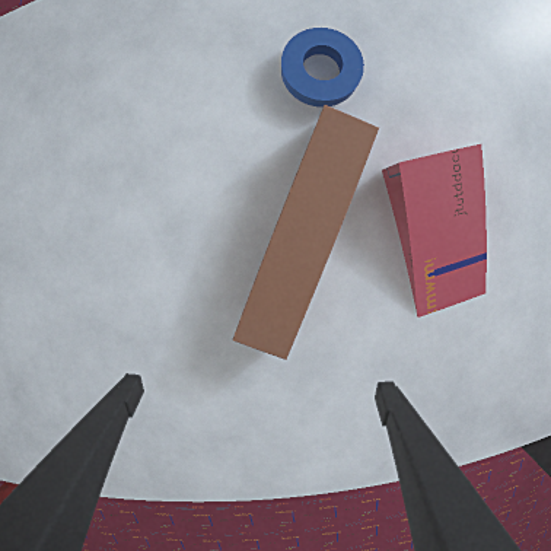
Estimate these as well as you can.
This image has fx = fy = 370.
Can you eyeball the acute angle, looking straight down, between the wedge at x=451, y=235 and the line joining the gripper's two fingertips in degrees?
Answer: 73
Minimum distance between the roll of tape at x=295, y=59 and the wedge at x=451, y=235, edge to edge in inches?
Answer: 2.6
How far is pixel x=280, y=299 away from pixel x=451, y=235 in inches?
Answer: 5.8
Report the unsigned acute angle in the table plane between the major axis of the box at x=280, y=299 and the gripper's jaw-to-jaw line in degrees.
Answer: 70
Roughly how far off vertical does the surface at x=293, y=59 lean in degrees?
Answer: 90
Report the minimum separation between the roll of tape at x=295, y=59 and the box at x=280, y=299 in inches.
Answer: 0.5
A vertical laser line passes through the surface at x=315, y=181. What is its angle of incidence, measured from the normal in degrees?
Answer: 0
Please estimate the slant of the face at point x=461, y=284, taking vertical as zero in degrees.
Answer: 71
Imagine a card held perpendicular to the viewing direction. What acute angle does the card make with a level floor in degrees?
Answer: 9
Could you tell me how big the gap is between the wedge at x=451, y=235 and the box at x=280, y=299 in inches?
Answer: 0.9
